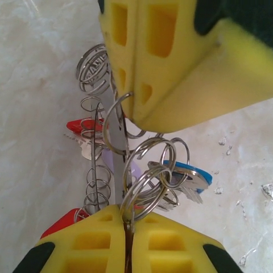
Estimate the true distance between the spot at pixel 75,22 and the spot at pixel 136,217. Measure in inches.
12.3
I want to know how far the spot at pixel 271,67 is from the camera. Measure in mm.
44
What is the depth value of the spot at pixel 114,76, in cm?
7.0
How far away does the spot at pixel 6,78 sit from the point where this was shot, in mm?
280
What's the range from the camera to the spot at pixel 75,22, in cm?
31.3
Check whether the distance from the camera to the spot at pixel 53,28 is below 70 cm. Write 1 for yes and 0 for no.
1
